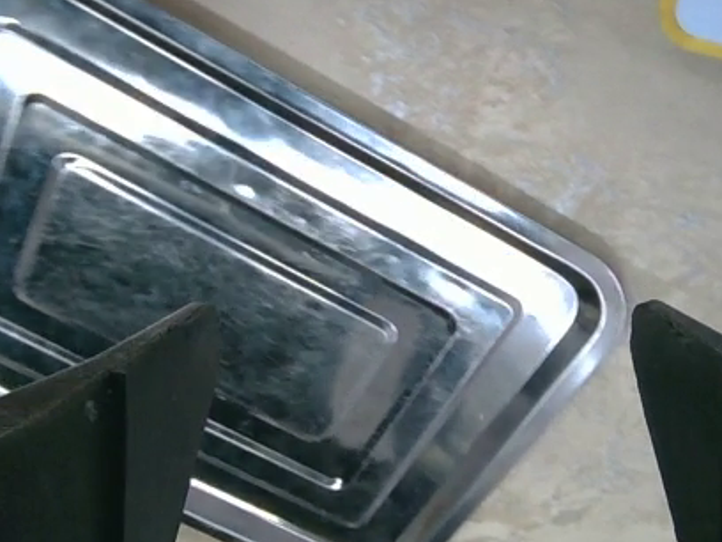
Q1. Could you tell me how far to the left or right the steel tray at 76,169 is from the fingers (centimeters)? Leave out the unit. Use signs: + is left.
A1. +16.0

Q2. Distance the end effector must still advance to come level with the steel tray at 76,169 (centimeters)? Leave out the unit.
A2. 14.2

